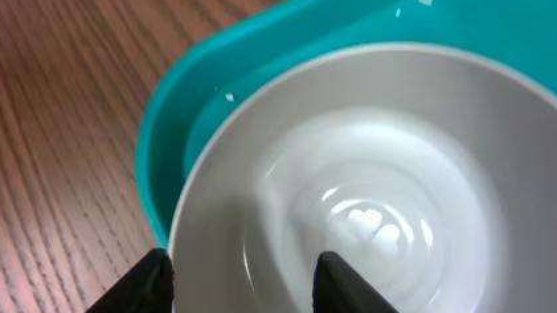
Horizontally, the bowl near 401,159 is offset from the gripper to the right.
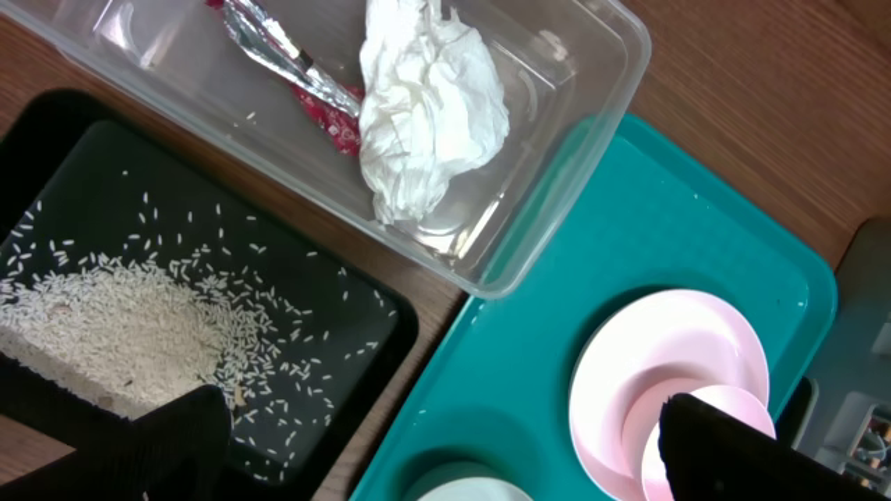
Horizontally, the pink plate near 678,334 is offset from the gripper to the right.
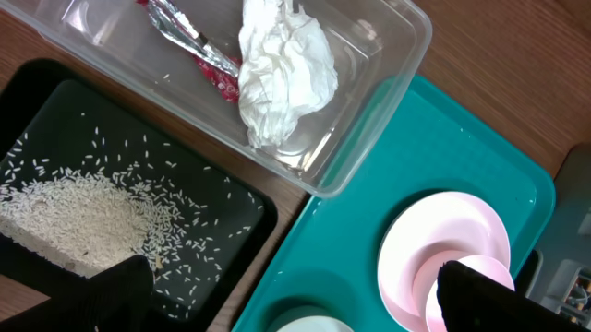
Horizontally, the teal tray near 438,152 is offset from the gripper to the right.
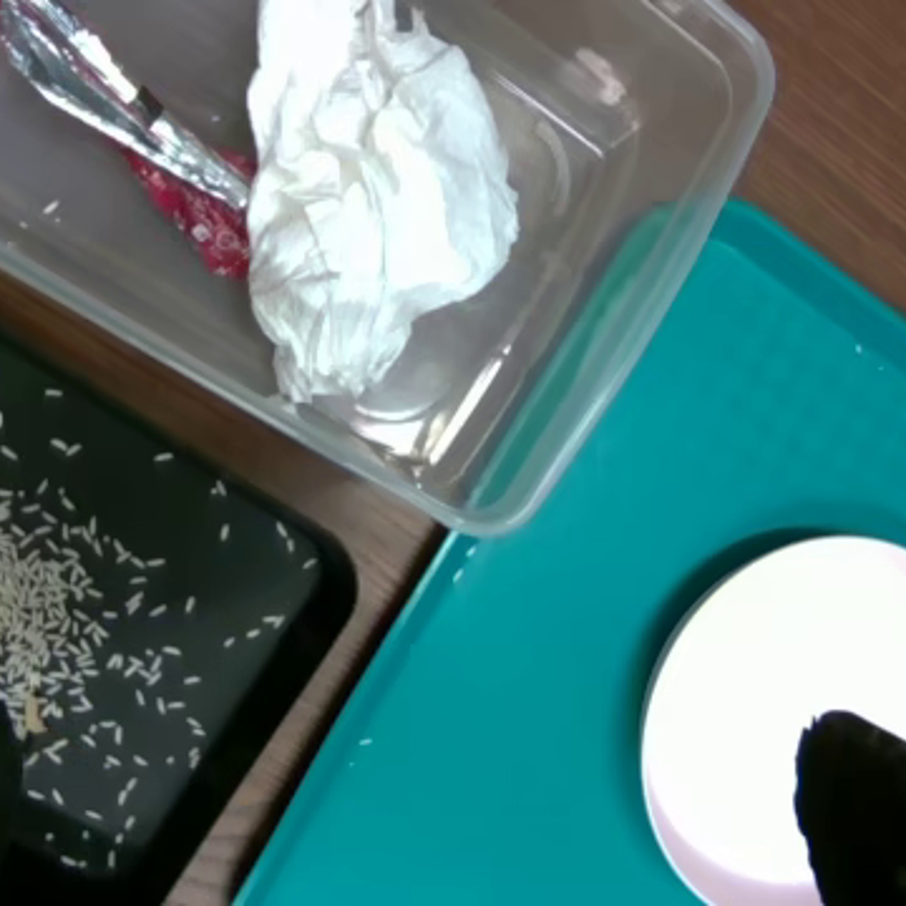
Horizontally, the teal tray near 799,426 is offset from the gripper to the right.
